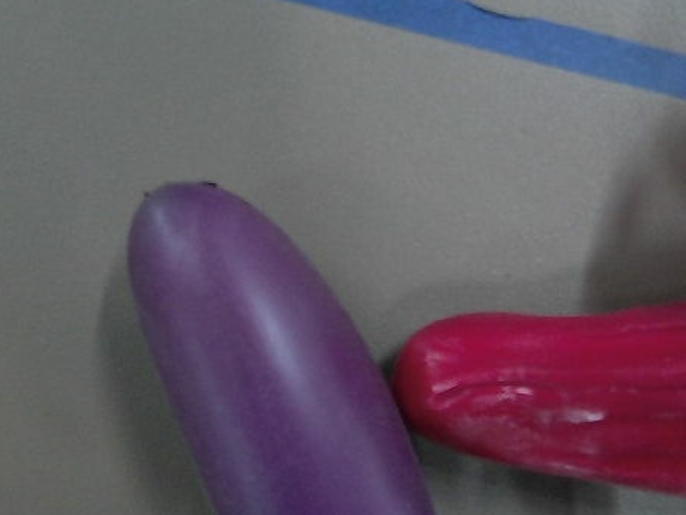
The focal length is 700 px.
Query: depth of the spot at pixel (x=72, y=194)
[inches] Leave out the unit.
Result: 6.5
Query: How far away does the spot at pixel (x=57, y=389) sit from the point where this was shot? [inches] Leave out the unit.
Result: 6.5
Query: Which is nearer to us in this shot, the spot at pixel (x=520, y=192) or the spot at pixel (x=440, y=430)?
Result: spot at pixel (x=440, y=430)
